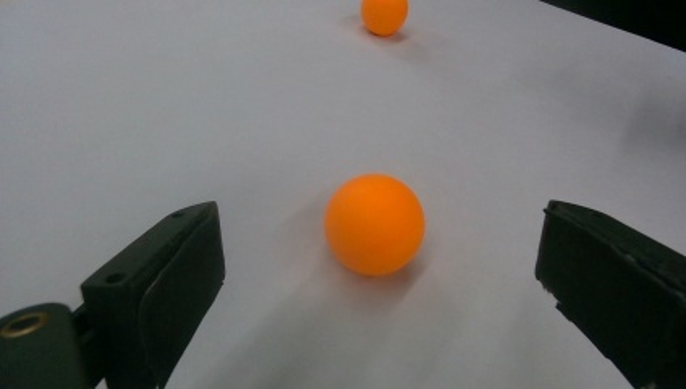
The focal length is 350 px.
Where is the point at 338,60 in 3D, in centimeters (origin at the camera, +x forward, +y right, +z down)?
(26.7, -0.3, -10.2)

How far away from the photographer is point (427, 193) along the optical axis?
0.187 m

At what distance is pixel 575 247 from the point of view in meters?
0.072

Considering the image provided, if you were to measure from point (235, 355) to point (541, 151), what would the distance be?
0.700 feet

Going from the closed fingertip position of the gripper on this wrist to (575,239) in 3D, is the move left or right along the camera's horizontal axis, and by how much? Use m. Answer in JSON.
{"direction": "right", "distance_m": 0.038}

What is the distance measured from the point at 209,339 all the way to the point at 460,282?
0.342ft

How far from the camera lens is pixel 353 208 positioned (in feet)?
0.416

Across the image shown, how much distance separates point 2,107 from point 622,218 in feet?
1.129

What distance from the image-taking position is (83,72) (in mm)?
217

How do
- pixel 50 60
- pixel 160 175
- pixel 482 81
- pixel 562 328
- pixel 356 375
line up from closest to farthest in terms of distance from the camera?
pixel 356 375 < pixel 562 328 < pixel 160 175 < pixel 50 60 < pixel 482 81

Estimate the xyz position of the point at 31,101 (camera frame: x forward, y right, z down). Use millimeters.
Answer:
(193, -173, -52)

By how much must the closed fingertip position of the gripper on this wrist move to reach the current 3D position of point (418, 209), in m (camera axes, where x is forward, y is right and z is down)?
(0.020, 0.019, -0.002)

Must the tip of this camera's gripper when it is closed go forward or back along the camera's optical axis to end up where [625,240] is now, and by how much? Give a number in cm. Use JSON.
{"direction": "back", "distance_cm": 5.0}

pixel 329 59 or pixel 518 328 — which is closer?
pixel 518 328

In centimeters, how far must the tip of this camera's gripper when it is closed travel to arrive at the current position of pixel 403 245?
2.3

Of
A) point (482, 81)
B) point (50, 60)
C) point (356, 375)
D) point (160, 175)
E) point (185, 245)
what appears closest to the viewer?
point (185, 245)

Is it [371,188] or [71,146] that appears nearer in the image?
[371,188]

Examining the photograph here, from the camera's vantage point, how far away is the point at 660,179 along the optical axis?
22.4 centimetres

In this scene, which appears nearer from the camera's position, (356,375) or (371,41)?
(356,375)

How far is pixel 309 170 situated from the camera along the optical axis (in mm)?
187

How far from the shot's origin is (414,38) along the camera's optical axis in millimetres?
312

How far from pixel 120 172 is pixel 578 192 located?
0.249 meters

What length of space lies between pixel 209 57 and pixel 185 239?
0.700ft

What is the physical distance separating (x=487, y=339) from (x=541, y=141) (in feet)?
0.501

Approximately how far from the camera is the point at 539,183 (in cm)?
20.5

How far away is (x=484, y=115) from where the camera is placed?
0.245 meters

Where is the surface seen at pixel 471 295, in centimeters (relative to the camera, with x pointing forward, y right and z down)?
(15.1, 5.5, 4.3)
